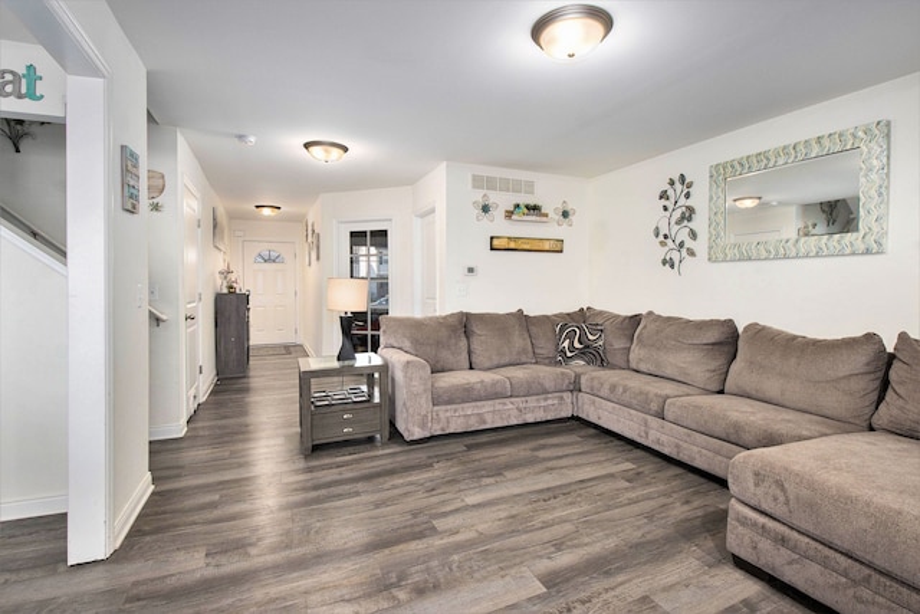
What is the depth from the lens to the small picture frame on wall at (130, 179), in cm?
222.5
